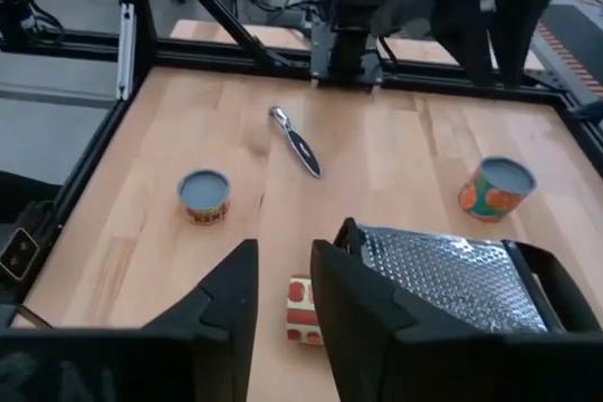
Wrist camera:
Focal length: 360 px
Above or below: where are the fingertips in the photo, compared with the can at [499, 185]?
Below.
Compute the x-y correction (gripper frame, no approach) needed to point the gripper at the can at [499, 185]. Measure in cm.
28.2 centimetres right / 7.9 centimetres down.
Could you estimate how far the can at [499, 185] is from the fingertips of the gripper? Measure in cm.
42.6 centimetres.
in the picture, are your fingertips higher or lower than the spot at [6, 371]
Higher.
